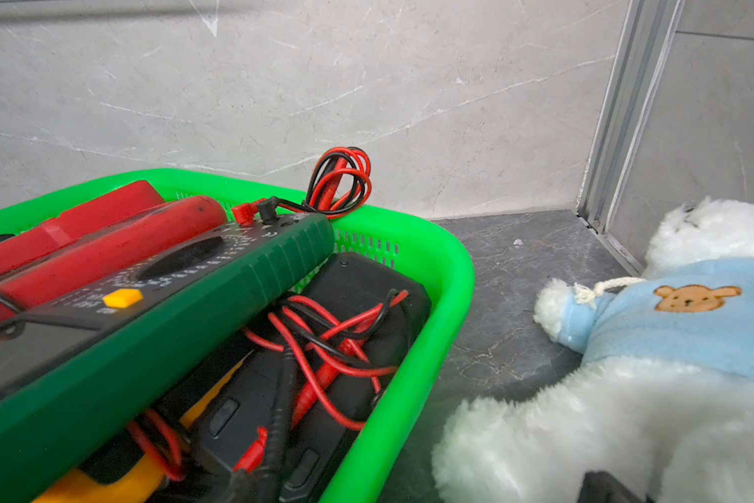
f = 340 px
**Question:** Check the distance from my fingertips to the white plush bear seen at (741, 395). I need it in mm.
**Answer:** 150mm

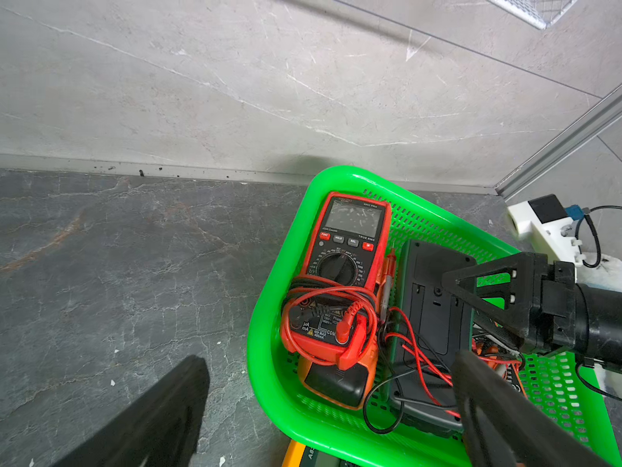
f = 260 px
**Question:** Check the distance from my fingertips to the red multimeter seen at (347, 247). I need it in mm.
**Answer:** 174mm

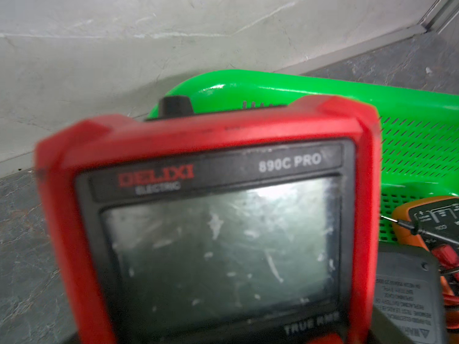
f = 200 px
**Question:** Check the distance from my fingertips to the basket seen at (457, 142). I need it in mm.
**Answer:** 249mm

